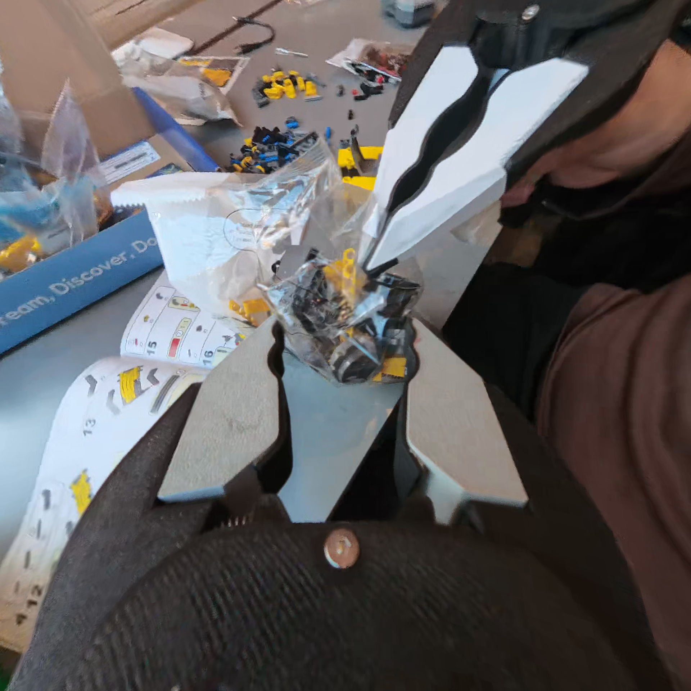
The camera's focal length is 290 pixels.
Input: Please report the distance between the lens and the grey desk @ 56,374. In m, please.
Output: 0.249 m
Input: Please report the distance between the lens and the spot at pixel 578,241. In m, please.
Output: 0.736 m
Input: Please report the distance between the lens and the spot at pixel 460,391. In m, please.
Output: 0.088 m
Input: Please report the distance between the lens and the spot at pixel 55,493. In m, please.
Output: 0.196 m
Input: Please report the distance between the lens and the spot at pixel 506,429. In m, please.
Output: 0.076 m
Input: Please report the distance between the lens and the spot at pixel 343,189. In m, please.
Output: 0.133 m
